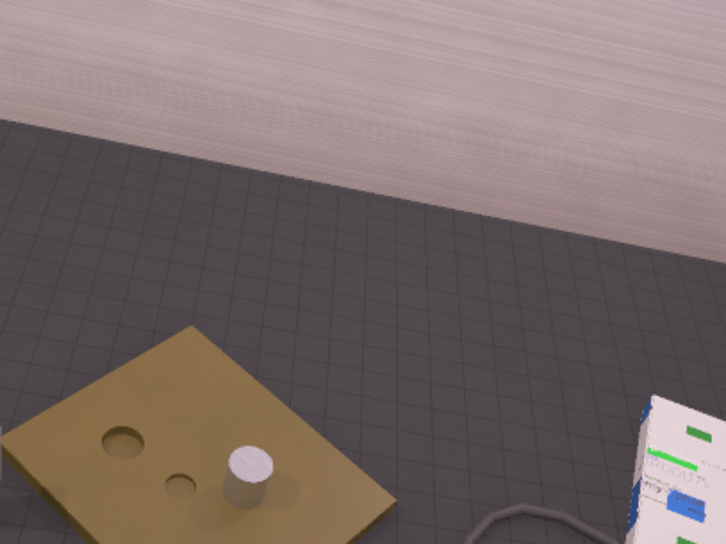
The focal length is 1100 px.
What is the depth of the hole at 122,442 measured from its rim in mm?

7

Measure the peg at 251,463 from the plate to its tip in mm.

25

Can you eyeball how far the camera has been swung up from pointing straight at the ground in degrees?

50

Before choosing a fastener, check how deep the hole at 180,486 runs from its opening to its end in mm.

3

